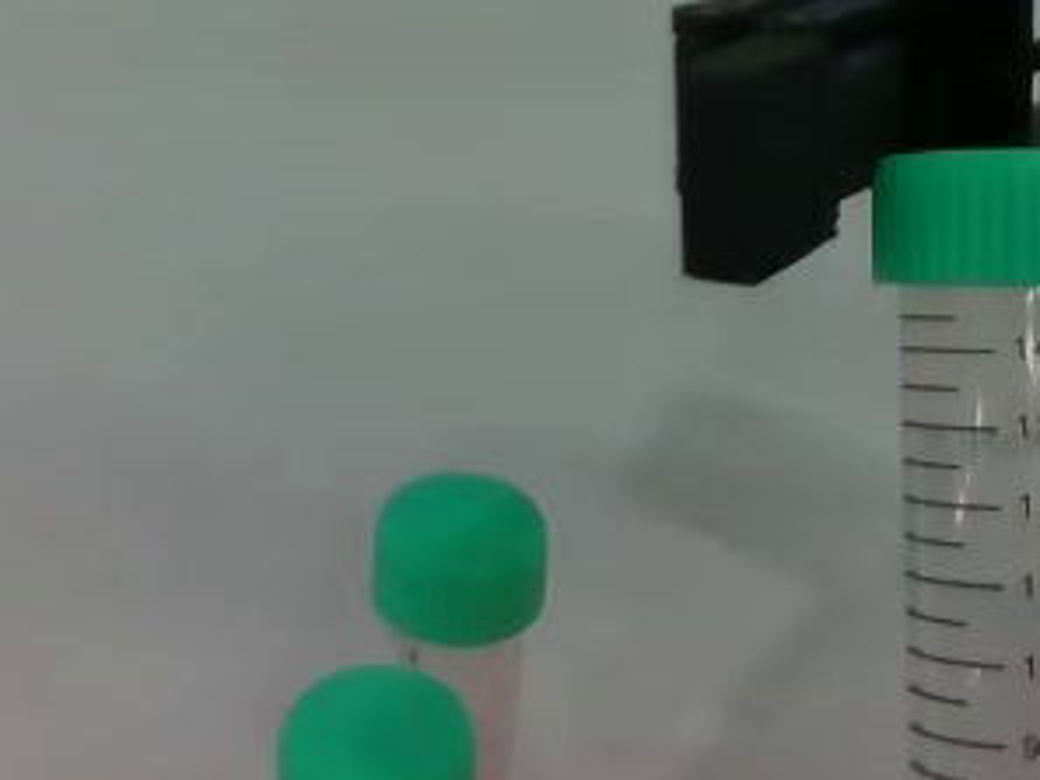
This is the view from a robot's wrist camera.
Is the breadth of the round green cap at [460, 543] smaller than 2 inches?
yes
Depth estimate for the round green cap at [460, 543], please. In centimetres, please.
25.3
